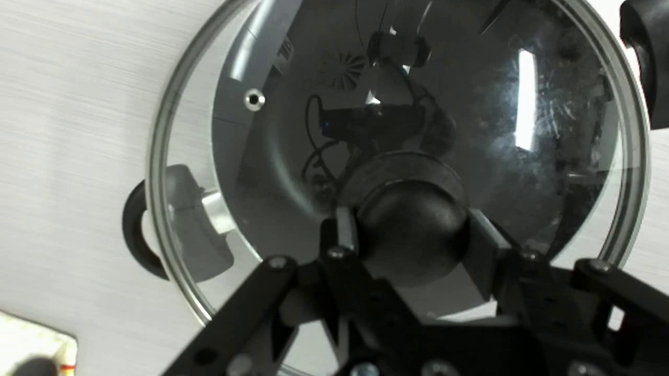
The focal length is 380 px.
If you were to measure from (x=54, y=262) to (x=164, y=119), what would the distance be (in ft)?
1.043

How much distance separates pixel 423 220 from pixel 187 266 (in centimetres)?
14.0

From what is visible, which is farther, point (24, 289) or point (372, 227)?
point (24, 289)

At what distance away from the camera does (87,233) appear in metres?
0.394

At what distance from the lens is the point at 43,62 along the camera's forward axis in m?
0.340

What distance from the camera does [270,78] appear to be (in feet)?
0.654

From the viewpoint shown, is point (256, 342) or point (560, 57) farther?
point (560, 57)

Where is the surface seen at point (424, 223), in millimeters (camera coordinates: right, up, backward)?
(35, -14, -153)

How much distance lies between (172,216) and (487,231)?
0.163 m

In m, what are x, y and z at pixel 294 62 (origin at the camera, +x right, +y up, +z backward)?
(-0.021, 0.065, -0.197)

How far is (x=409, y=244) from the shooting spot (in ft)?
0.505

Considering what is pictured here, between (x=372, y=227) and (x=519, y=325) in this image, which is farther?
(x=372, y=227)

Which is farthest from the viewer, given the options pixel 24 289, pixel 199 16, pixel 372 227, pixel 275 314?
pixel 24 289

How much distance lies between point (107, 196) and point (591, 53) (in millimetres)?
406

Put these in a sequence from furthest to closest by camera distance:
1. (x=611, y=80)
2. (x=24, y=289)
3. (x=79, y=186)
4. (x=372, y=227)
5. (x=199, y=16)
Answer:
(x=24, y=289), (x=79, y=186), (x=199, y=16), (x=611, y=80), (x=372, y=227)

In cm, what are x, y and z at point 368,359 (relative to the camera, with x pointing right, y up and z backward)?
(0.7, -3.8, -8.5)

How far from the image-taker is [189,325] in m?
0.427

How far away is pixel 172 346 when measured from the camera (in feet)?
1.432

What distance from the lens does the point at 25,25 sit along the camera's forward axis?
33.1 centimetres

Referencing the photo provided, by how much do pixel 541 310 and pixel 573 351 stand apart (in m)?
0.016

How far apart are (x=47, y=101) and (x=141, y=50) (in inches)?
4.15

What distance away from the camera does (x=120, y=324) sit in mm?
429

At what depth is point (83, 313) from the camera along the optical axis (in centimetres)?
42.6
